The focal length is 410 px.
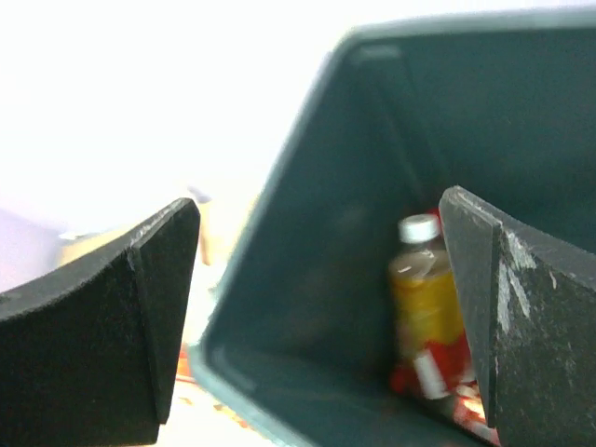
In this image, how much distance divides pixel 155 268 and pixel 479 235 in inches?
3.19

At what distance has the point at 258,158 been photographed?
56.0cm

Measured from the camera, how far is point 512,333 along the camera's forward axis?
85mm

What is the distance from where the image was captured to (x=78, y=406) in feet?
0.238

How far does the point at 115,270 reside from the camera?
83mm

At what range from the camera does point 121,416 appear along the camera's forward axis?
86 millimetres

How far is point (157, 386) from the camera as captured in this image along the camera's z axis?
0.326ft

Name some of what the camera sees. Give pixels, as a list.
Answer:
- dark green bin [302,280]
- white-capped bottle [425,298]

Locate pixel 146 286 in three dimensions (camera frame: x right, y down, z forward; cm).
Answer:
(-3.5, 1.5, 9.5)

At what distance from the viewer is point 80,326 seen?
0.072 metres

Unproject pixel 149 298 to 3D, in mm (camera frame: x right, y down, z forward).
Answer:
(-35, 18, 96)

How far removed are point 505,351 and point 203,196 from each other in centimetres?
54.4

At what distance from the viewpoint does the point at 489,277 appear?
0.094 meters
